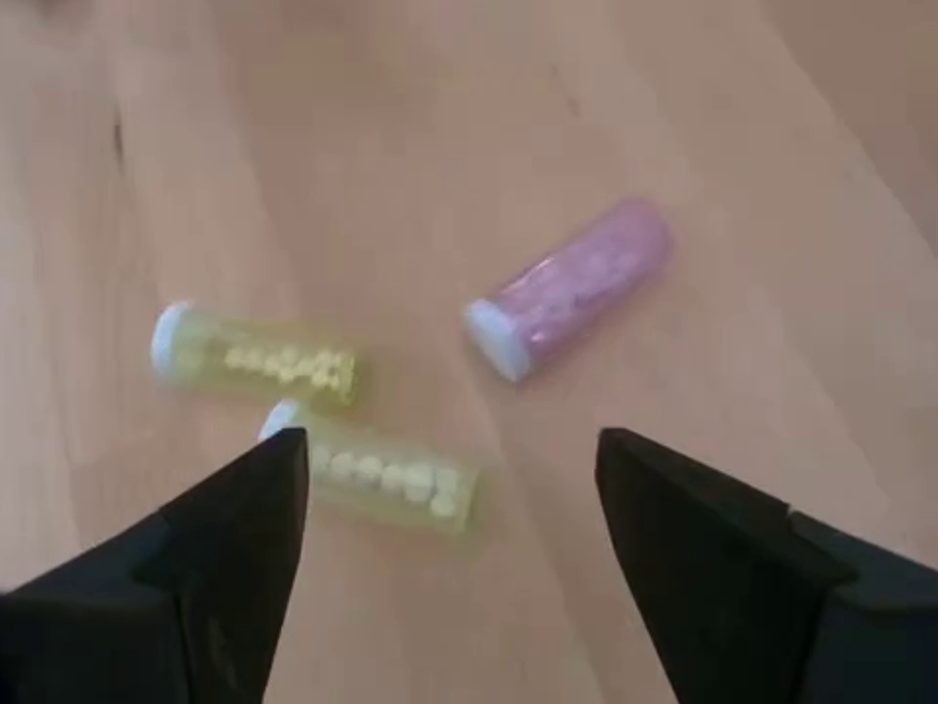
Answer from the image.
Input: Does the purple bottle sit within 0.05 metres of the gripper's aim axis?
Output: Yes.
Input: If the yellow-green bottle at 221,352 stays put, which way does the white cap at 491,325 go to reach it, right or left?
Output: Left.
